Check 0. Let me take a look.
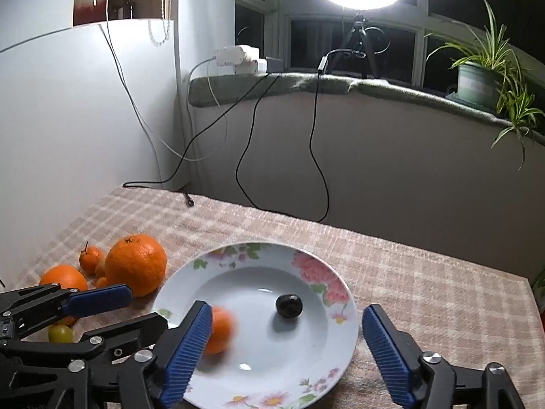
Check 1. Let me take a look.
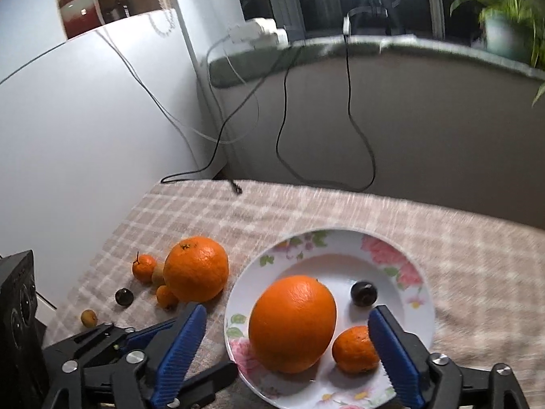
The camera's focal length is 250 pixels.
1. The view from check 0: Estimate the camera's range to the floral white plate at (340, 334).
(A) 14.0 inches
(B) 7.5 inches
B
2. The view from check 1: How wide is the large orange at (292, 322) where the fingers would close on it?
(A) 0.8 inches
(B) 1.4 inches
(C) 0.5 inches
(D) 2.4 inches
D
